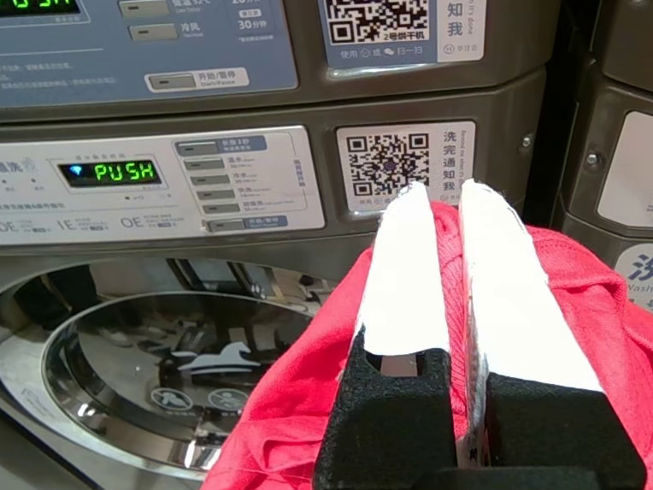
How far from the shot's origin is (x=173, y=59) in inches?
13.81

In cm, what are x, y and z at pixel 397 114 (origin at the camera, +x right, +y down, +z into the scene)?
(5.0, -9.1, 38.0)

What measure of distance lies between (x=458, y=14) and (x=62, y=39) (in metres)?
0.23

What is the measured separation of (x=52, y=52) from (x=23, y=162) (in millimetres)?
107

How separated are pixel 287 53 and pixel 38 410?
62.3 cm

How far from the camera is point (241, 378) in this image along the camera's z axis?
69.6cm

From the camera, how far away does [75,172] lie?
43.1 cm

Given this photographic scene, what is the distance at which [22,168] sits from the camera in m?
0.43

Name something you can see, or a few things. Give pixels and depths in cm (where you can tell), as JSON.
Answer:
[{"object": "red garment", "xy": [644, 359]}, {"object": "washer door", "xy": [158, 368], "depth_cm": 69.1}]

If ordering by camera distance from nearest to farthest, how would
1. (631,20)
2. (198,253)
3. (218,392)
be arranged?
(631,20) → (198,253) → (218,392)

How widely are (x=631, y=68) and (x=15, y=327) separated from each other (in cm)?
62.6

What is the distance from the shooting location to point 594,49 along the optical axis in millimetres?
358

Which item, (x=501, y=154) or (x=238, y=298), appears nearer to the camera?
(x=501, y=154)

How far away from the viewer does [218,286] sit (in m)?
0.56

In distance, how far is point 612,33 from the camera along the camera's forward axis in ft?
1.08

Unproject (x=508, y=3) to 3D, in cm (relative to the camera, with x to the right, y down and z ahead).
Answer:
(10.8, -14.4, 31.6)

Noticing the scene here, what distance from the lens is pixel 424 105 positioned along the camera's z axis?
372mm

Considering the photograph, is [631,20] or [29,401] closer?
[631,20]
